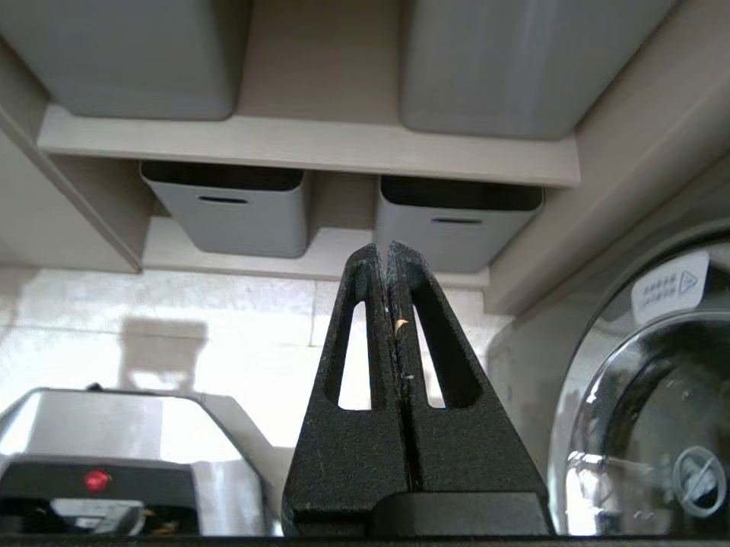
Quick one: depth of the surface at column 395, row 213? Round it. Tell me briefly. Approximately 78 cm.
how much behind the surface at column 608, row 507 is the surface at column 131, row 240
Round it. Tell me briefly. by 39 cm
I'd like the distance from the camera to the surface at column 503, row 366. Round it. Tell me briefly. 91 cm from the camera.
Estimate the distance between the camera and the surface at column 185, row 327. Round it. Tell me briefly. I'd say 100 cm.
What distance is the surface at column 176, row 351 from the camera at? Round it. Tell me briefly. Roughly 98 cm from the viewpoint.
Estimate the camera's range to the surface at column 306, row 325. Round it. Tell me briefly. Its depth is about 102 cm.
